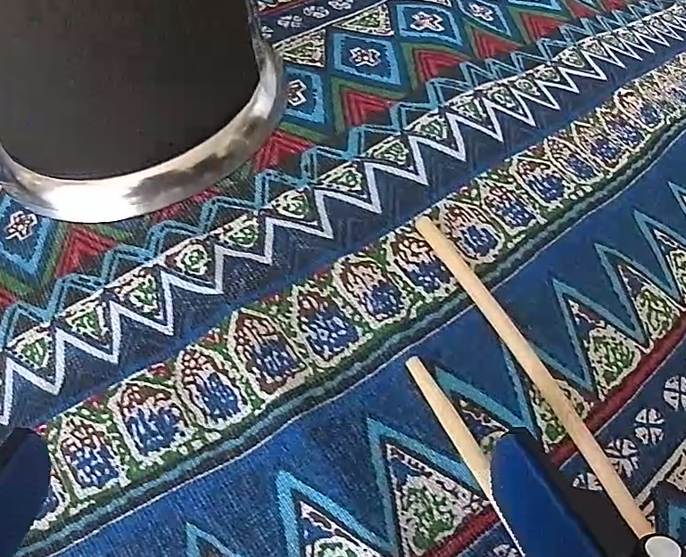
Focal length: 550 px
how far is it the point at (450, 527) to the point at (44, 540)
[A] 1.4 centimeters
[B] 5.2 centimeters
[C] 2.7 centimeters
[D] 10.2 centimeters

[D]

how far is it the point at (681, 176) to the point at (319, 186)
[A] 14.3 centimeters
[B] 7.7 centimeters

[A]

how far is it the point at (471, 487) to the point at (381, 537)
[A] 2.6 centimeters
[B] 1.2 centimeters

[A]

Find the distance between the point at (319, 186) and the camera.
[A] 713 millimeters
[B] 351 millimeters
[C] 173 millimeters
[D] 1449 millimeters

[C]

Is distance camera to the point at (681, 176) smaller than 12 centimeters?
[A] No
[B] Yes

[A]

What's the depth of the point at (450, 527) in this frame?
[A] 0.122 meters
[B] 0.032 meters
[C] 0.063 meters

[A]

